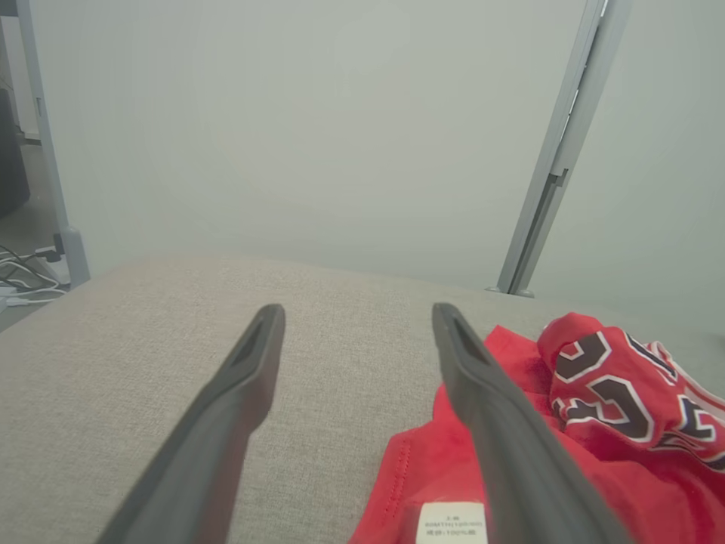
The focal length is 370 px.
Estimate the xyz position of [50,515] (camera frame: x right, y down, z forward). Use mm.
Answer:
(-156, 122, 181)

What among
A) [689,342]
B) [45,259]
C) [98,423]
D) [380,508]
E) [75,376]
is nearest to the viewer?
[380,508]

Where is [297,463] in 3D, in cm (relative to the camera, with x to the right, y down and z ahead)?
(-3.8, 11.3, 22.0)

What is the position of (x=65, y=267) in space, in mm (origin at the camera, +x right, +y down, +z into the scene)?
(-941, -12, 1162)

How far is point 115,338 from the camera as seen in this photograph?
0.311 m

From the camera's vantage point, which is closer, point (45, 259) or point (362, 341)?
point (362, 341)

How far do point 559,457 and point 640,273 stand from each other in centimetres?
92.1

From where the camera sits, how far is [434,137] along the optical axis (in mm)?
690

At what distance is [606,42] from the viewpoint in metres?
0.614

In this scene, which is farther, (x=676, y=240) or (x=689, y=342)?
(x=676, y=240)

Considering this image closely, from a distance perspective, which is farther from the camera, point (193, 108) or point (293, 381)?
point (193, 108)

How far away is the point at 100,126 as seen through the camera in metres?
0.706

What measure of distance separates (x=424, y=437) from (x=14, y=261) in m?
1.459

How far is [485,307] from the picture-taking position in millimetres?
437

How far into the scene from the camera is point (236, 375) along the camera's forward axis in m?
0.077

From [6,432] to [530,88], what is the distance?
793 millimetres

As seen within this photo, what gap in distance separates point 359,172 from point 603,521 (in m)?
0.710

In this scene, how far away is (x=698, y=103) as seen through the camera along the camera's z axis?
2.096 ft

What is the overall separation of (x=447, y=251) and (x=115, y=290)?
597 mm

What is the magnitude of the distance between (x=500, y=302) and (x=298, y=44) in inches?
21.36

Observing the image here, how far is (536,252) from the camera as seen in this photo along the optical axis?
2.581ft

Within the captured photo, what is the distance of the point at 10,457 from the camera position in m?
0.206

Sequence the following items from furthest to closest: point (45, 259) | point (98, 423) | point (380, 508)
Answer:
point (45, 259) → point (98, 423) → point (380, 508)
